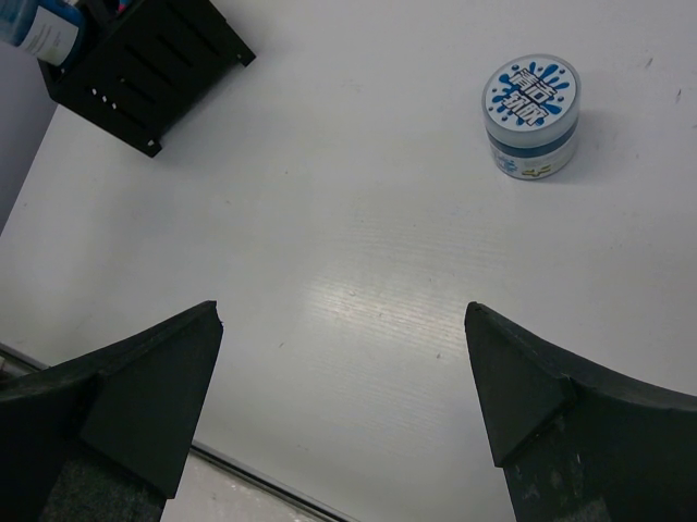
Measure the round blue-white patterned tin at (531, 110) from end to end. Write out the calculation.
True size ≈ 8.9 cm
Opposite edges: (531, 56), (531, 178)
Apparent size = 178 - 56 = 122 px
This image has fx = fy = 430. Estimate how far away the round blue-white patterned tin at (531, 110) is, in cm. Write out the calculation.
Distance = focal length · true size / apparent size = 430 · 8.9 / 122 = 31.4 cm
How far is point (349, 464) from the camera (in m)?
0.339
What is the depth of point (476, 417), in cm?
31.1
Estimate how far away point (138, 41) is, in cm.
43.9
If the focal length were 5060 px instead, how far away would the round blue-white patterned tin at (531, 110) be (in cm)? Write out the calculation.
Distance = focal length · true size / apparent size = 5060 · 8.9 / 122 = 369.1 cm
